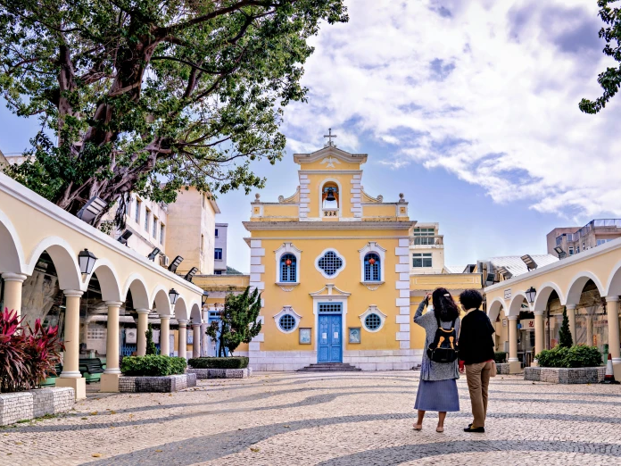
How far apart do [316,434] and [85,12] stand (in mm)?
10273

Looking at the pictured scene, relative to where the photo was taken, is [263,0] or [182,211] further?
[182,211]

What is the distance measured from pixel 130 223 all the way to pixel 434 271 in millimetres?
32045

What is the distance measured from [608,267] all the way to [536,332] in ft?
17.0

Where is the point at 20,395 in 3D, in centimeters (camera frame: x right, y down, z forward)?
(-389, 218, 863)

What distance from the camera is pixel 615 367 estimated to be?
1600 cm

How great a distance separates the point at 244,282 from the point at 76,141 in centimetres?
1568

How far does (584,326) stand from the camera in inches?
847

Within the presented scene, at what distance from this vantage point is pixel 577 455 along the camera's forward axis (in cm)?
616

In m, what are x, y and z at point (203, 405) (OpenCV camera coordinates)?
(-1.93, 3.12, 11.66)

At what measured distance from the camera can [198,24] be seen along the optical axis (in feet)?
49.5

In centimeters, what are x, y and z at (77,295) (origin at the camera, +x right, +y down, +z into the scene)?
(-466, 124, 1283)

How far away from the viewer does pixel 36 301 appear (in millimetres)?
14489

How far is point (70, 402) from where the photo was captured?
10.3 meters

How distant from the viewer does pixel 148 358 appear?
14919mm

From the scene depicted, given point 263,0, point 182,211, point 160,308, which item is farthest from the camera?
point 182,211

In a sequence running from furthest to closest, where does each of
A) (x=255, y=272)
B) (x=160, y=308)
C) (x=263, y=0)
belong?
(x=255, y=272), (x=160, y=308), (x=263, y=0)

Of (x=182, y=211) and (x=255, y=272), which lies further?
(x=182, y=211)

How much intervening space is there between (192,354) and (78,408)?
17.0 m

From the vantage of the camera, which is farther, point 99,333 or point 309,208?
point 309,208

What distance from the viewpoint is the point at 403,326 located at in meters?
29.1

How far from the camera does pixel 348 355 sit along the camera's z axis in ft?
94.4

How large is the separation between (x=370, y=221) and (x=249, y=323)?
810 cm
